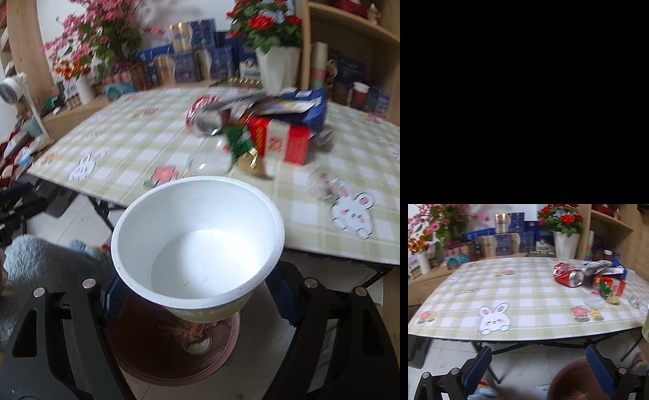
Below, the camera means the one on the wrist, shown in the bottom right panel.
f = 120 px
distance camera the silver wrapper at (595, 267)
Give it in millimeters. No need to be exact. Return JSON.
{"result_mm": 302}

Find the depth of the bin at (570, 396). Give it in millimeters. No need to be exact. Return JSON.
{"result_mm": 353}

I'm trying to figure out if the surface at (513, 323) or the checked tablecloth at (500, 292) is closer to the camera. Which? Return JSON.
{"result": "surface at (513, 323)"}

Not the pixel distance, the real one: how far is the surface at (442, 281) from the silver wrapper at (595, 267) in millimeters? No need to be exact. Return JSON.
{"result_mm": 926}

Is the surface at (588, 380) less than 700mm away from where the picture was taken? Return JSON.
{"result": true}

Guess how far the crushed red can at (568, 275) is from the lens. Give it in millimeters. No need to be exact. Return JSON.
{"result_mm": 342}

